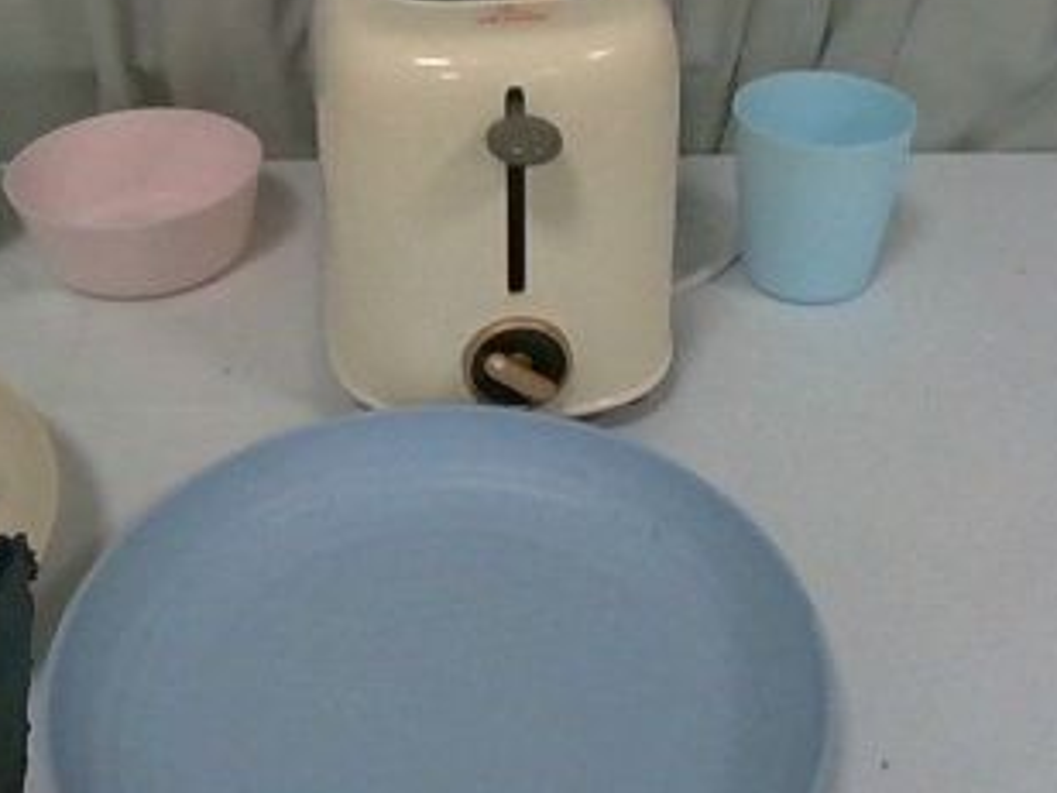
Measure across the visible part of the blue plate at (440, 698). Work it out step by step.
Real size ≈ 21.8 cm
Opposite edges: (49, 720), (828, 720)
Size in the image = 828 − 49 = 779 px
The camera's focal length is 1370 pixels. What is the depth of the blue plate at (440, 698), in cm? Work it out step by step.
Distance = focal length × real size / size in the image = 1370 × 21.8 / 779 = 38.3 cm
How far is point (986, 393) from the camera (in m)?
0.54
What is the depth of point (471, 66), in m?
0.46
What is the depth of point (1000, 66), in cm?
67.8
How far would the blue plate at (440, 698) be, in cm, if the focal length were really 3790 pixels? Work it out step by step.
Distance = focal length × real size / size in the image = 3790 × 21.8 / 779 = 106.1 cm
